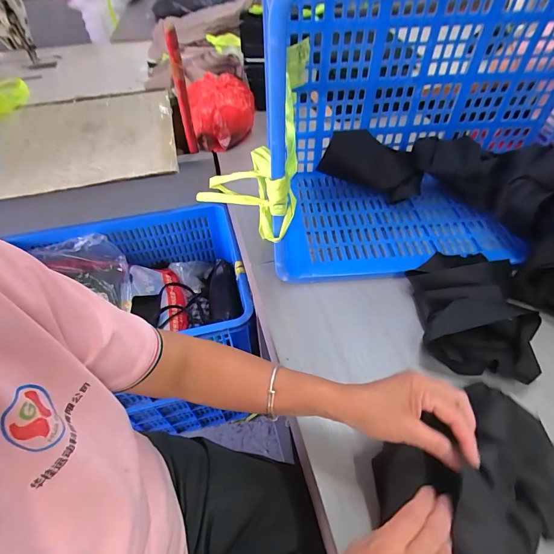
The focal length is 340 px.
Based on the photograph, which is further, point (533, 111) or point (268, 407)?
point (533, 111)

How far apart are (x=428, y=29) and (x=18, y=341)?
731 mm

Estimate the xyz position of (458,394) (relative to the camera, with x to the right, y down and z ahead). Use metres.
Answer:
(0.182, 0.118, 0.341)

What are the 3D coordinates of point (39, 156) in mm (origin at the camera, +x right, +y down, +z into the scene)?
(-587, -297, 842)

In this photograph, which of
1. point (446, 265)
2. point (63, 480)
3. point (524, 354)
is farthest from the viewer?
point (446, 265)

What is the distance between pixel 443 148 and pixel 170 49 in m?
0.54

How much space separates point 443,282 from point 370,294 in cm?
11.5

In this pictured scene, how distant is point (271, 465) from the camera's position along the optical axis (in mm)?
534

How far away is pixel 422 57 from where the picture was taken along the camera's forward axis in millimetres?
621

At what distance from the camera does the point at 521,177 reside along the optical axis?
0.59 meters

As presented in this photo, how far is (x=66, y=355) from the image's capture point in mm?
248

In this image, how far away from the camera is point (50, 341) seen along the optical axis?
236 mm

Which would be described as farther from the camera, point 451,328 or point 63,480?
point 451,328

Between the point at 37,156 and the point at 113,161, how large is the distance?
0.686 feet

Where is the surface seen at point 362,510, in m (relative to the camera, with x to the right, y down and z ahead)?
(0.099, 0.270, 0.393)

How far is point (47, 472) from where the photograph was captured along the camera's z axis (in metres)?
0.23

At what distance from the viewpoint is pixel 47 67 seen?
47.95 inches

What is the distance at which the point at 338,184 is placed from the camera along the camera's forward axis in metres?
0.75

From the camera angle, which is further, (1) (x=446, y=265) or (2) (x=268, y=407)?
(1) (x=446, y=265)

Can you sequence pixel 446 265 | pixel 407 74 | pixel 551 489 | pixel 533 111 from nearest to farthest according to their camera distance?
pixel 551 489 → pixel 446 265 → pixel 407 74 → pixel 533 111

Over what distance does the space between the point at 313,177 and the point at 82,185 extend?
524mm

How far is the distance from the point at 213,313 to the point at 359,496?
0.66 m

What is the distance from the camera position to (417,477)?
1.150 ft
